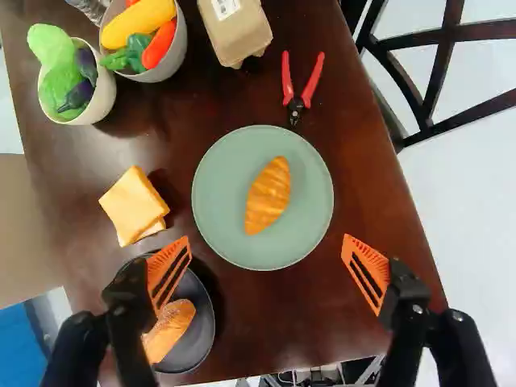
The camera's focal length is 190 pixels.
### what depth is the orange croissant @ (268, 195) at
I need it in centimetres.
around 30.5 centimetres

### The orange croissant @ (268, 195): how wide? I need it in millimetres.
around 67 millimetres

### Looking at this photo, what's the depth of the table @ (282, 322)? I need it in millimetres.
around 361 millimetres

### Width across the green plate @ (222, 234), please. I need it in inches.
around 10.1 inches

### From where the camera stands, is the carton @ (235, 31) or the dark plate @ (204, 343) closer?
the carton

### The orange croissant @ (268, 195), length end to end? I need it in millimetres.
around 110 millimetres

